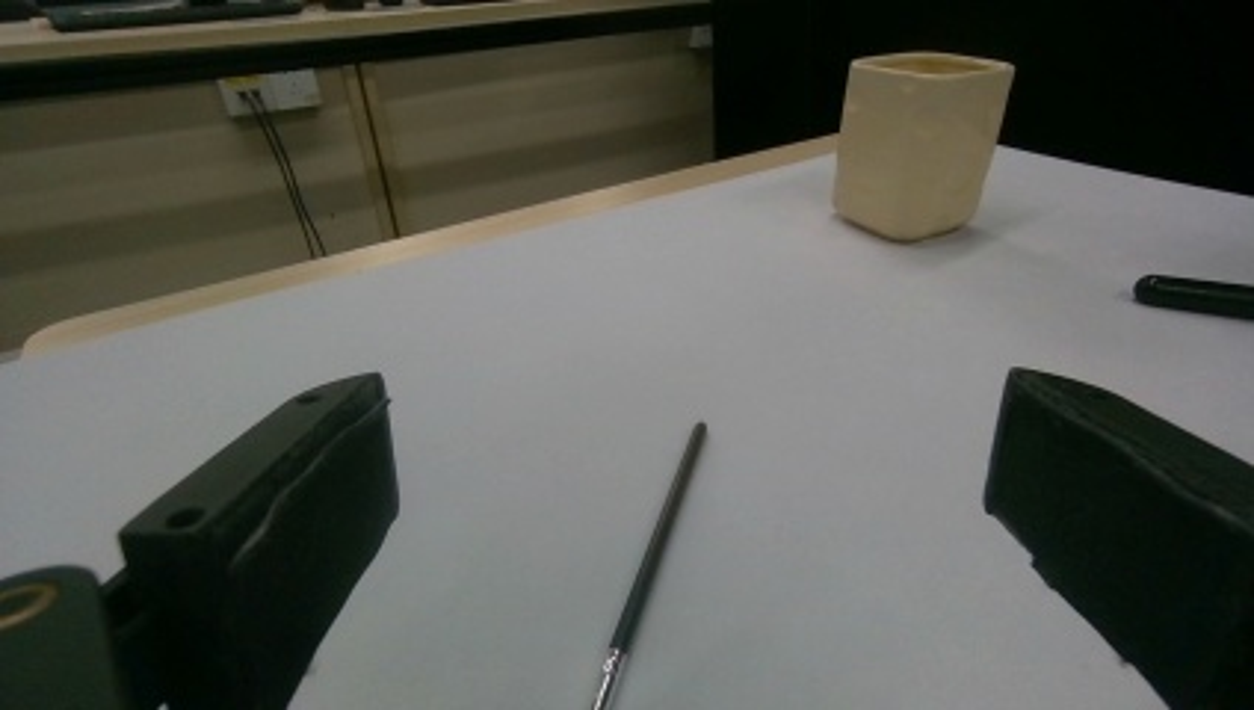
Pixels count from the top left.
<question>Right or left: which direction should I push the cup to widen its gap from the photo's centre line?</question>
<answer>right</answer>
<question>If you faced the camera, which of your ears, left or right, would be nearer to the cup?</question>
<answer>left</answer>
